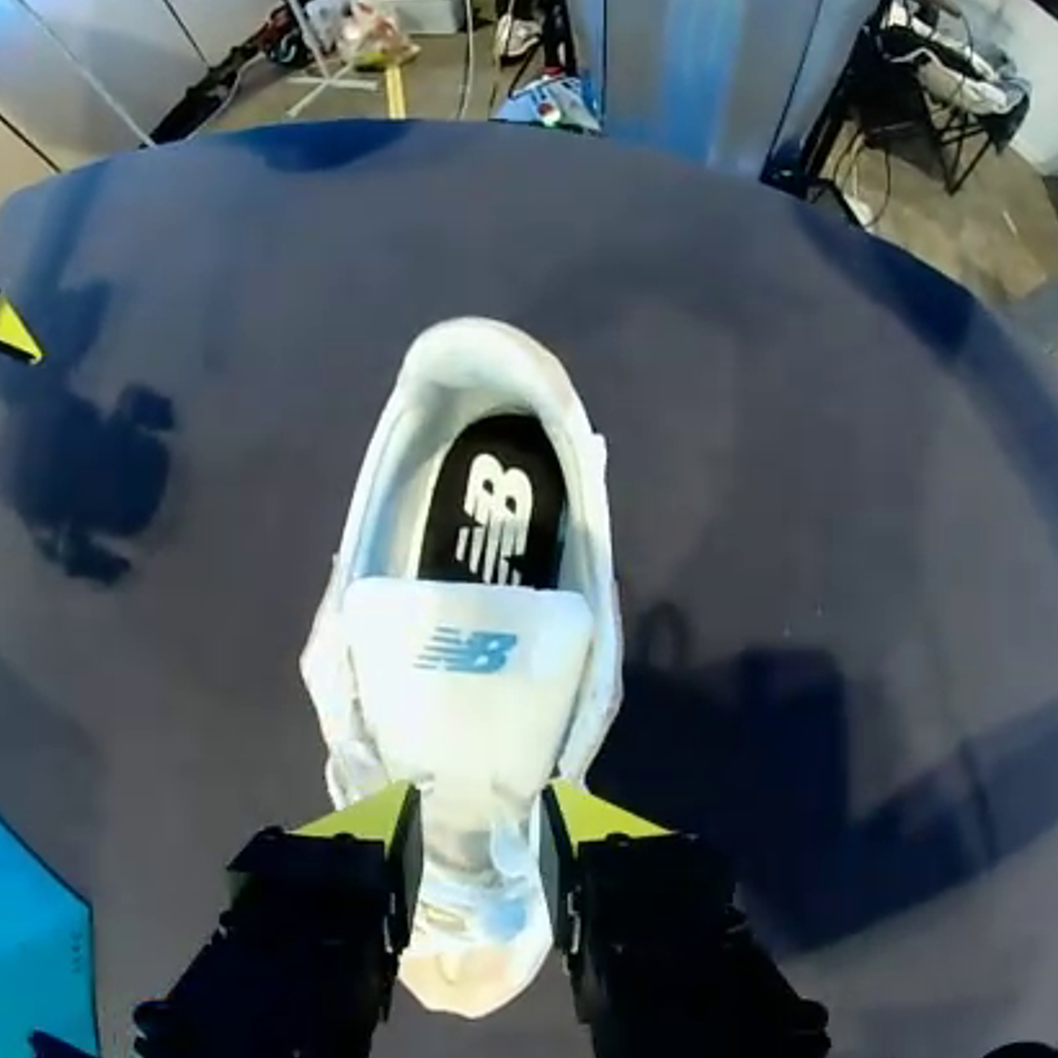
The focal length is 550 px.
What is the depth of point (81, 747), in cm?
28.3
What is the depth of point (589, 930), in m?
0.071
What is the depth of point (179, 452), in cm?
29.4
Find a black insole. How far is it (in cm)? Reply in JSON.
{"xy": [496, 512], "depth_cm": 21.8}
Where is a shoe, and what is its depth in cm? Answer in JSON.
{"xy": [463, 654], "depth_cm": 15.6}
